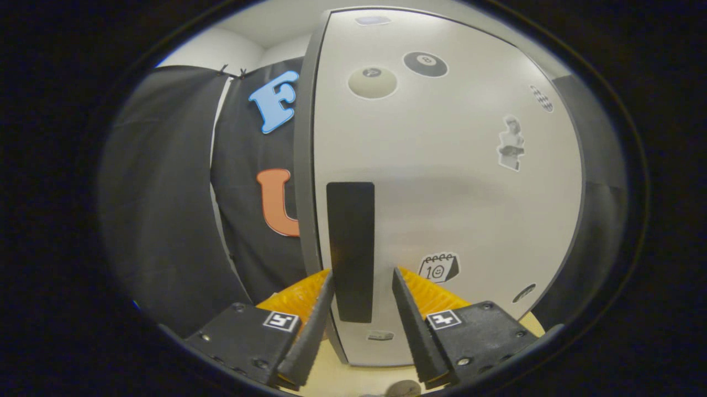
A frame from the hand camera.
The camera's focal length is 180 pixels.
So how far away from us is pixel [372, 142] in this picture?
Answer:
13.6 centimeters
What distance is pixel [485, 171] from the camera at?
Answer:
12.7 centimeters
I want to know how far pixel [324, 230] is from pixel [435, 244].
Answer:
9.7 centimeters
